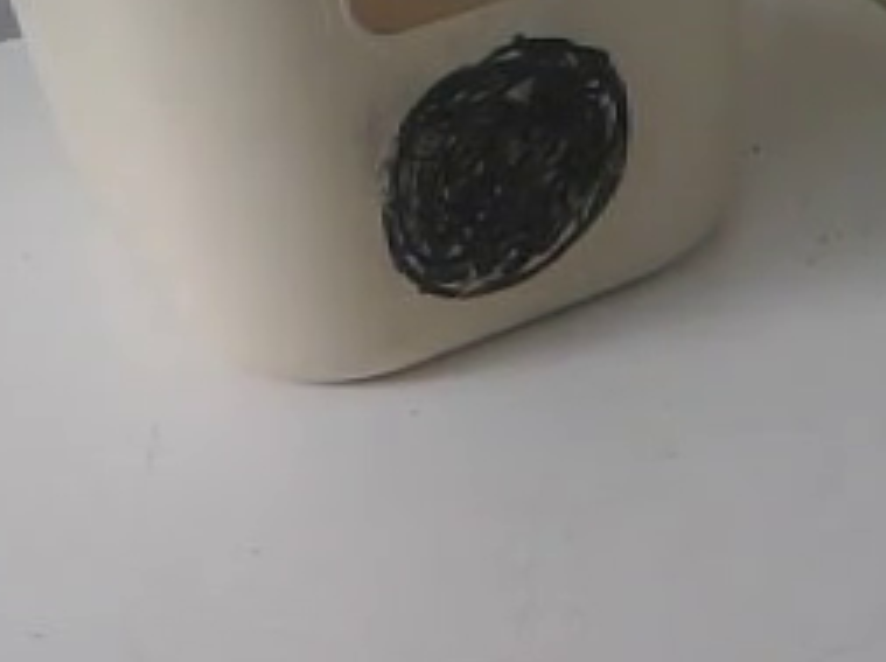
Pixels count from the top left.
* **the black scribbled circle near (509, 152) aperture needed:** 6.8 cm
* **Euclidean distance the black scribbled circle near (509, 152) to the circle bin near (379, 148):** 3.6 cm
